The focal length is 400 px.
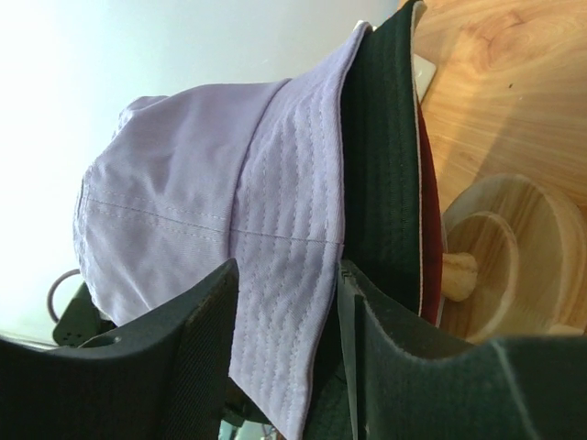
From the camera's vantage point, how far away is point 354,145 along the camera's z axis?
151 mm

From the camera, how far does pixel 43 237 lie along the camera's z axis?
2.958 feet

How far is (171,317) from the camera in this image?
8.9 cm

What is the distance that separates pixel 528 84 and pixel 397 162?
0.238m

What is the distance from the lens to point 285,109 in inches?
6.51

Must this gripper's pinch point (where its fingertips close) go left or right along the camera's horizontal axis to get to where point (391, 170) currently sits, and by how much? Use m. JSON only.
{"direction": "right", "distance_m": 0.036}

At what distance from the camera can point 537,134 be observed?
277 millimetres

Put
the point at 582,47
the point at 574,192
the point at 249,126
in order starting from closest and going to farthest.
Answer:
the point at 249,126
the point at 574,192
the point at 582,47

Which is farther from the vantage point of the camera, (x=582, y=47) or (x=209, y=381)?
(x=582, y=47)

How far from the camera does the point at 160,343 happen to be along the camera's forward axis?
0.238 feet

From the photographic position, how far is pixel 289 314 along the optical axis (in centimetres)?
15.4

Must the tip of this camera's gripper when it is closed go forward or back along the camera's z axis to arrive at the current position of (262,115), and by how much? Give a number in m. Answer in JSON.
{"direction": "forward", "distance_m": 0.029}

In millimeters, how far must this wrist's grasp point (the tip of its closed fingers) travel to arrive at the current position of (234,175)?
47

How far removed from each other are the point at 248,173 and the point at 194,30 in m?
0.719

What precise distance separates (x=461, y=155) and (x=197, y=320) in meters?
0.346

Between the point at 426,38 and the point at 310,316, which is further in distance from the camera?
the point at 426,38

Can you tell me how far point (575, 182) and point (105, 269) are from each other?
0.881 ft

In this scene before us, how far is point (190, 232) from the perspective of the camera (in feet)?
0.552

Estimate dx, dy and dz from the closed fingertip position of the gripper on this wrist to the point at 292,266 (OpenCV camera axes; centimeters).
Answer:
(0.1, -0.1, 0.2)

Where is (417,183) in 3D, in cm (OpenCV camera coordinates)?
(4.2, -1.2, 13.2)

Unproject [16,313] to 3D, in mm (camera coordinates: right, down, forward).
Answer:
(-669, 228, 968)

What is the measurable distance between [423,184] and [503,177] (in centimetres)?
16.5

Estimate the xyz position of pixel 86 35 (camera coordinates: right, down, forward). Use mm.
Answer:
(-397, -355, 761)

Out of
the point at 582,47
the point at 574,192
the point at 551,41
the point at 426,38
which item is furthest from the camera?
the point at 426,38

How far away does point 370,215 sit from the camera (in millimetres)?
143

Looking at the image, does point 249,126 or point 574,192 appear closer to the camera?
point 249,126

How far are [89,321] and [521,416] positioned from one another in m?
0.573
